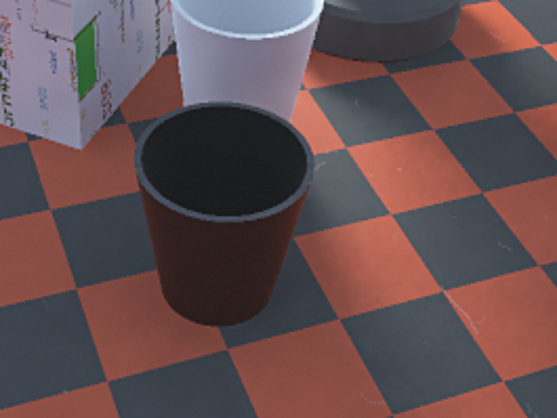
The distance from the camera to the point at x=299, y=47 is forty-seven centimetres.
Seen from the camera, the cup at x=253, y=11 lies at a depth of fifty-two centimetres.
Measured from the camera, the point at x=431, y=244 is forty-nine centimetres away.
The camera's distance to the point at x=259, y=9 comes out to fifty-two centimetres.
